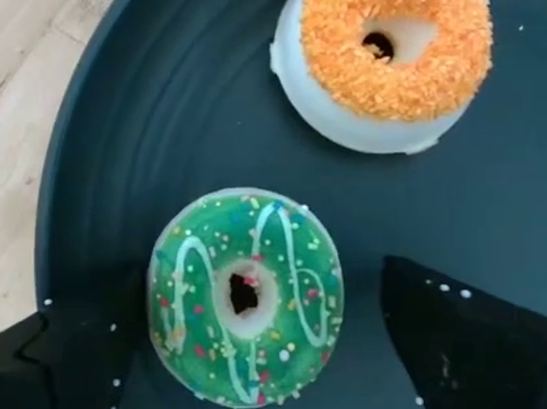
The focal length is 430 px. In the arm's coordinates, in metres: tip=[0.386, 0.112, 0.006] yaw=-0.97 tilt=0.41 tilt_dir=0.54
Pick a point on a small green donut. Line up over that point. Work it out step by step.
Small green donut: pixel (243, 298)
Spot straight below the gripper: (257, 268)
Gap right in the picture ≈ -0.005 m
Gap up in the picture ≈ -0.005 m
Picture right, in the arm's axes = (cos(yaw), sin(yaw)) = (cos(-0.97), sin(-0.97)) = (0.565, -0.825)
Picture up, in the arm's axes = (-sin(yaw), cos(yaw)) = (0.825, 0.565)
Move = gap right × picture right + gap up × picture up = -0.005 × (0.565, -0.825) + (-0.005) × (0.825, 0.565) = (-0.007, 0.001) m
Target = tip + move = (0.386, 0.112) + (-0.007, 0.001) = (0.379, 0.113) m
Distance to move = √((-0.007)² + 0.001²) = 0.007 m
Lined up already (within 0.02 m)? 0.007 < 0.02, so yes
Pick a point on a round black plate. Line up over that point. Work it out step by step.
Round black plate: pixel (123, 110)
Spot straight below the gripper: (257, 268)
Gap right in the picture ≈ -0.033 m
Gap up in the picture ≈ 0.038 m
Picture right, in the arm's axes = (cos(yaw), sin(yaw)) = (cos(-0.97), sin(-0.97)) = (0.565, -0.825)
Picture up, in the arm's axes = (-sin(yaw), cos(yaw)) = (0.825, 0.565)
Move = gap right × picture right + gap up × picture up = -0.033 × (0.565, -0.825) + 0.038 × (0.825, 0.565) = (0.013, 0.049) m
Target = tip + move = (0.386, 0.112) + (0.013, 0.049) = (0.399, 0.161) m
Distance to move = √(0.013² + 0.049²) = 0.051 m
Lined up already (within 0.02 m)? 0.051 ≥ 0.02, so no
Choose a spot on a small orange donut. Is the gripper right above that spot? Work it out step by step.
Small orange donut: pixel (382, 50)
Spot straight below the gripper: (257, 268)
Gap right in the picture ≈ 0.028 m
Gap up in the picture ≈ 0.052 m
Picture right, in the arm's axes = (cos(yaw), sin(yaw)) = (cos(-0.97), sin(-0.97)) = (0.565, -0.825)
Picture up, in the arm's axes = (-sin(yaw), cos(yaw)) = (0.825, 0.565)
Move = gap right × picture right + gap up × picture up = 0.028 × (0.565, -0.825) + 0.052 × (0.825, 0.565) = (0.059, 0.006) m
Target = tip + move = (0.386, 0.112) + (0.059, 0.006) = (0.445, 0.118) m
Distance to move = √(0.059² + 0.006²) = 0.059 m
Lined up (within 0.02 m)? 0.059 ≥ 0.02, so no
